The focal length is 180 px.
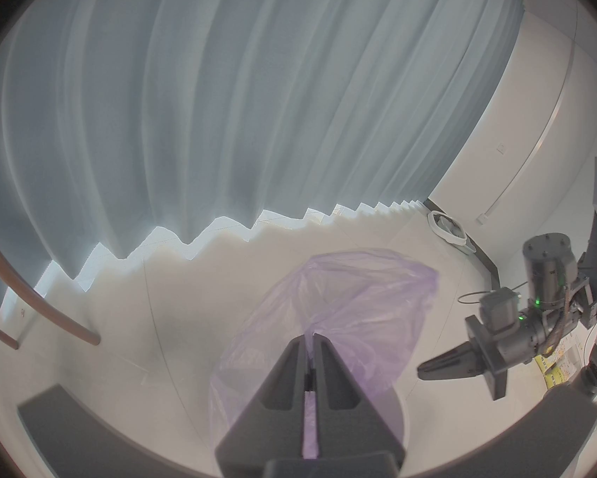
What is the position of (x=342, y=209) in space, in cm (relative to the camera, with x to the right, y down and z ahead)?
(24.8, -16.7, 101.8)

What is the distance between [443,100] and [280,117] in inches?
38.03

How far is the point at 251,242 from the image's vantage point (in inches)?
25.27

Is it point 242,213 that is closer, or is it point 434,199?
point 242,213

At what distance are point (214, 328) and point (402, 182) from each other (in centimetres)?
128.6

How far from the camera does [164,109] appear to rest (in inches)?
11.19

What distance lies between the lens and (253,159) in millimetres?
482

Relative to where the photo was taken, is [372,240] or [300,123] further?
[372,240]

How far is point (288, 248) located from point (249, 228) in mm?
160

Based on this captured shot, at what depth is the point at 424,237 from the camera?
1167 mm

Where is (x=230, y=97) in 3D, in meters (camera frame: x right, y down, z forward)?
(-0.167, -0.343, 0.366)

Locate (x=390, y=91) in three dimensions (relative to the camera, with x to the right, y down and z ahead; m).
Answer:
(0.316, -0.524, 0.493)

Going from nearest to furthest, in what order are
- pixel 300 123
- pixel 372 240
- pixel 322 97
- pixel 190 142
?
pixel 190 142, pixel 322 97, pixel 300 123, pixel 372 240

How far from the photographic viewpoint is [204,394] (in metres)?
0.288

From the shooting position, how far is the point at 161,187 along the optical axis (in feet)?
1.338

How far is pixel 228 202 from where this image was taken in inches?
23.16

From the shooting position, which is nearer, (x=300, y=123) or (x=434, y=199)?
(x=300, y=123)

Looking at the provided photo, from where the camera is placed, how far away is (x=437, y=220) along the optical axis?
145.7 centimetres

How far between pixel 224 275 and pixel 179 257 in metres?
0.154

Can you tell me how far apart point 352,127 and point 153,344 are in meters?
0.874

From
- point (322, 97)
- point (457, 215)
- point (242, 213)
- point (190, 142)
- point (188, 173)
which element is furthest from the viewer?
point (457, 215)

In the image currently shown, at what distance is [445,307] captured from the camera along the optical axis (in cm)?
71.1

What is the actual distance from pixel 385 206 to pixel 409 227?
0.231 meters
